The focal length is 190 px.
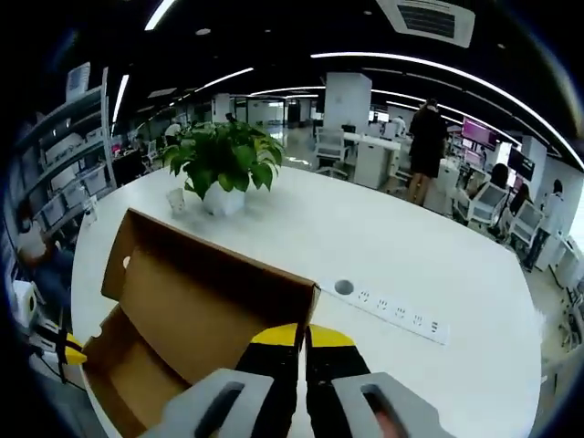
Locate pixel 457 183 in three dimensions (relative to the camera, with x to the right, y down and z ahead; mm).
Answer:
(2312, -738, 2091)

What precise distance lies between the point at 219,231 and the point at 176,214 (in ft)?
0.784

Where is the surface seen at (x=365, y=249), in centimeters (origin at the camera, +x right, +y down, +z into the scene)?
(16.9, 4.1, 48.6)

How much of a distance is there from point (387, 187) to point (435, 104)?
160.4 cm

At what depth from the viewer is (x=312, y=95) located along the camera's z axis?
15.180 ft

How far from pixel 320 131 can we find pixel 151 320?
3.299 meters

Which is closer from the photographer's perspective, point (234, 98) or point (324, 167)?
point (324, 167)

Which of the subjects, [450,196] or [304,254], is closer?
[304,254]

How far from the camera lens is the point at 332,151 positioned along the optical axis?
9.678ft

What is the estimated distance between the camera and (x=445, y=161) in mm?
2180

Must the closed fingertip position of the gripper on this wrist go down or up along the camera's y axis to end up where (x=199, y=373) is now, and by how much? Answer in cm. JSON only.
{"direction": "down", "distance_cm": 8.8}

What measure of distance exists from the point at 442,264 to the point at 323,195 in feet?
1.649

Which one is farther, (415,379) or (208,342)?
(415,379)

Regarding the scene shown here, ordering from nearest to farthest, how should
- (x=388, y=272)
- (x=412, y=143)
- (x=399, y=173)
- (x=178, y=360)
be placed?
(x=178, y=360)
(x=388, y=272)
(x=412, y=143)
(x=399, y=173)

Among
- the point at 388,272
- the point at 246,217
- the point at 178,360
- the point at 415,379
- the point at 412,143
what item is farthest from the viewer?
the point at 412,143

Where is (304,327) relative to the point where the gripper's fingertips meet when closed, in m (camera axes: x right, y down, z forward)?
(-0.009, -0.002, -0.026)

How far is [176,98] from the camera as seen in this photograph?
387.3cm

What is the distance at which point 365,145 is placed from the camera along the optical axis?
261.3 centimetres

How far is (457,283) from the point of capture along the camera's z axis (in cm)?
37.4

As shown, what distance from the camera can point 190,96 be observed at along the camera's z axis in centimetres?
408.3

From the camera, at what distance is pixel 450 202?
2012 mm

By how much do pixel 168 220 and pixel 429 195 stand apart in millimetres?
2940

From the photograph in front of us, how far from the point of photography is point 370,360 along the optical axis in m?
0.249

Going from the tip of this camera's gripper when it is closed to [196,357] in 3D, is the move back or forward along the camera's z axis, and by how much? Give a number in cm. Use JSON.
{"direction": "forward", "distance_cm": 2.1}

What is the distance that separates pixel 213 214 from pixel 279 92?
5950 millimetres

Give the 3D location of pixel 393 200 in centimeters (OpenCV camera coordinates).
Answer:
(40.3, -14.6, 76.4)

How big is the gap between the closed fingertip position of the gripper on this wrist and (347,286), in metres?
0.276
